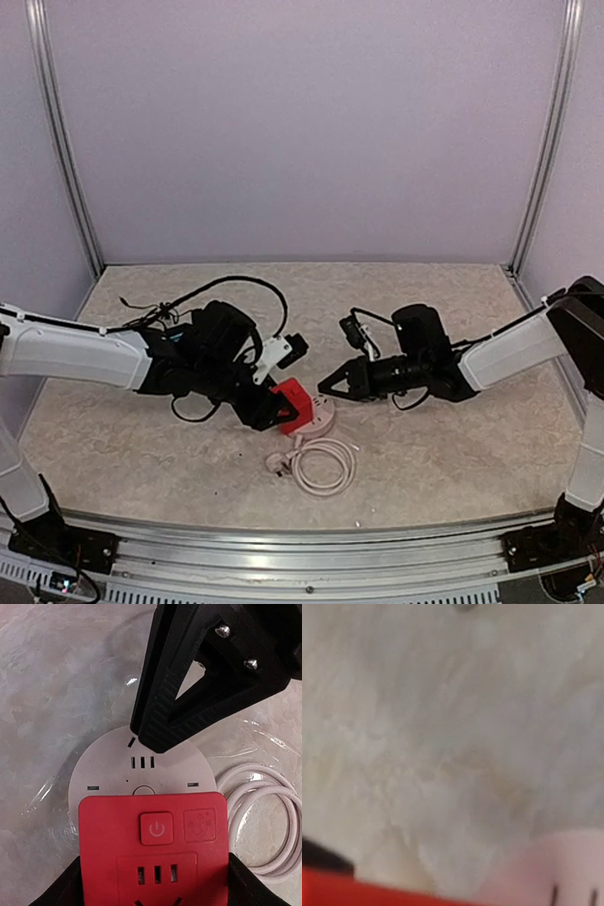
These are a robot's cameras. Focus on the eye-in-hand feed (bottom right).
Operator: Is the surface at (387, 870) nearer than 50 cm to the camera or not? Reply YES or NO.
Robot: YES.
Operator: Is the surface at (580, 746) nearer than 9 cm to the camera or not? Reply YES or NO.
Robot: NO.
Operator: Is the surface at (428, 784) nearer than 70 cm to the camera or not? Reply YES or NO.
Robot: YES.
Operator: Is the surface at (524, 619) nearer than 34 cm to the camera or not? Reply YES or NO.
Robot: YES.
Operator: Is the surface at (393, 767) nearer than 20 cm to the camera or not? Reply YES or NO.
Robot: NO.
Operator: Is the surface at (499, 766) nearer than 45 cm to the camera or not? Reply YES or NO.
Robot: YES.
